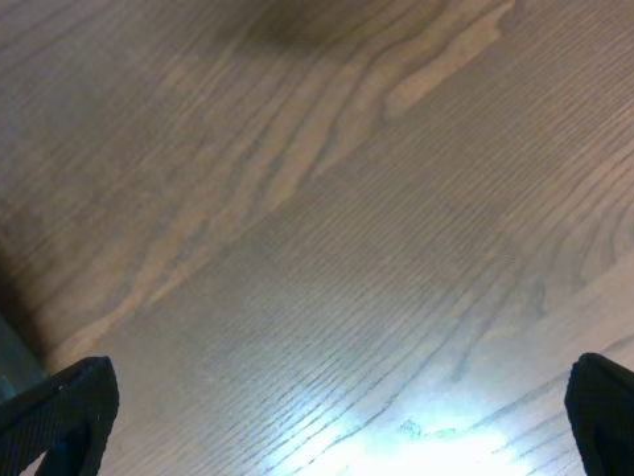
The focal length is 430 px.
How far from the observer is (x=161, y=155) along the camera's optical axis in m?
0.32

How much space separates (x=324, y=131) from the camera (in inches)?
12.12

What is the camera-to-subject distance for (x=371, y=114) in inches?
11.99

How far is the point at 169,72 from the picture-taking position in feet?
1.04

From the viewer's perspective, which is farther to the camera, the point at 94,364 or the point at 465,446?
the point at 465,446

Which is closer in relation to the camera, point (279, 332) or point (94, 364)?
point (94, 364)

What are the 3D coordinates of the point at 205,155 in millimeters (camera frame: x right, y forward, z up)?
(-80, 316, 60)

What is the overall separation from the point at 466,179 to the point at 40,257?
1.048 feet

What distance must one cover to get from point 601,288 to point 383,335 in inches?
6.31

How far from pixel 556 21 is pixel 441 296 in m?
0.21

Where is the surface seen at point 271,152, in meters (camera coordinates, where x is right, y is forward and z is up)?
(-0.032, 0.312, 0.061)

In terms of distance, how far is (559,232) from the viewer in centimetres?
29.6

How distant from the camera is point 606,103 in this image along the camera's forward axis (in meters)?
0.29

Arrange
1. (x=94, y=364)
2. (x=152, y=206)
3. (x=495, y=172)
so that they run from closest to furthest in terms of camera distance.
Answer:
(x=94, y=364) < (x=495, y=172) < (x=152, y=206)

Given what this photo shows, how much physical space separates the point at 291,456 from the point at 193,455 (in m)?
0.07

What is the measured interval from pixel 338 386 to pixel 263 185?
6.16 inches

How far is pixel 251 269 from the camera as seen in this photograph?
31.6 centimetres

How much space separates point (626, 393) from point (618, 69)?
0.31 metres

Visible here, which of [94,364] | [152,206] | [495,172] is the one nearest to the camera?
[94,364]

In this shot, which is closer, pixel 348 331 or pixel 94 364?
pixel 94 364

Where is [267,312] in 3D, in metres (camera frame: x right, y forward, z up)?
(-0.036, 0.316, -0.055)

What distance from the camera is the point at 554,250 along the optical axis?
29.6 centimetres

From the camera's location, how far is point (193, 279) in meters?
0.32
